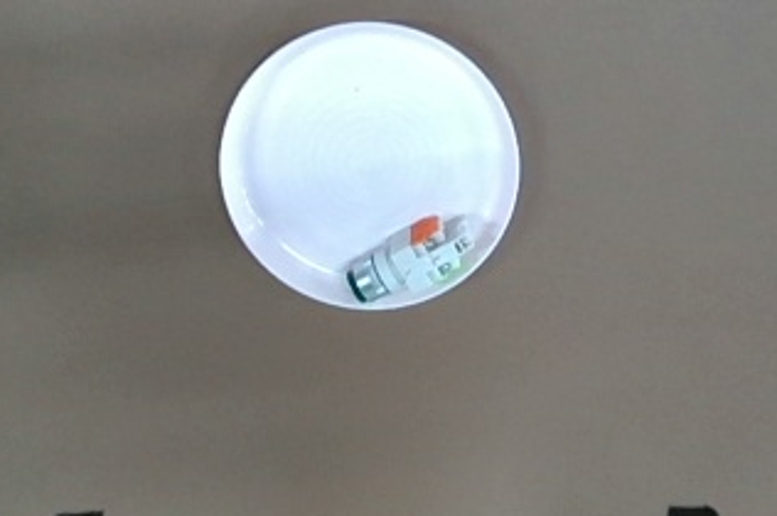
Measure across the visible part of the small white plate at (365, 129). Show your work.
Actual span ~ 18.4 cm
Edges: (220, 165), (517, 165)
Apparent span = 517 - 220 = 297 px
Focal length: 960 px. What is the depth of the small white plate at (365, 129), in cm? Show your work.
Distance = focal length * actual span / apparent span = 960 * 18.4 / 297 = 59.5 cm
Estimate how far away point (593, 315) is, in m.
0.638
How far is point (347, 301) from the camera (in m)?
0.610
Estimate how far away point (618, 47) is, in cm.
58.6
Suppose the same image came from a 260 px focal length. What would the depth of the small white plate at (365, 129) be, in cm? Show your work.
Distance = focal length * actual span / apparent span = 260 * 18.4 / 297 = 16.1 cm
